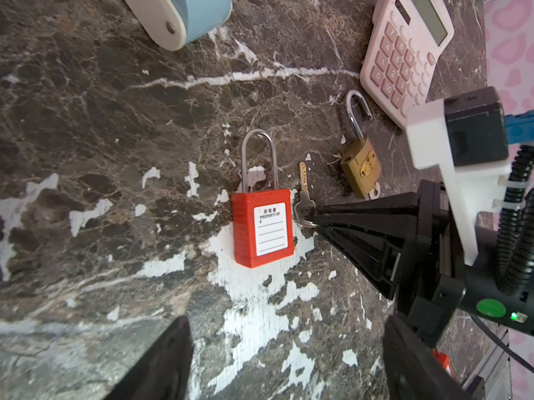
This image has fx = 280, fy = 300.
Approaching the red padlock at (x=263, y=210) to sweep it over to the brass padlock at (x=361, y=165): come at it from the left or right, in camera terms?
Left
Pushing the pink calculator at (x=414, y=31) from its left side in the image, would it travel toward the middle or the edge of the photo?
The edge
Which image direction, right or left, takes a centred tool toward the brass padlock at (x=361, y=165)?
Right
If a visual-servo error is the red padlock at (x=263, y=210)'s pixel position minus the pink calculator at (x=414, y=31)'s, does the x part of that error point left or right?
Left
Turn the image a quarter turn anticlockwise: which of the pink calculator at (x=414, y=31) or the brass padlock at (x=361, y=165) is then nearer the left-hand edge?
The pink calculator
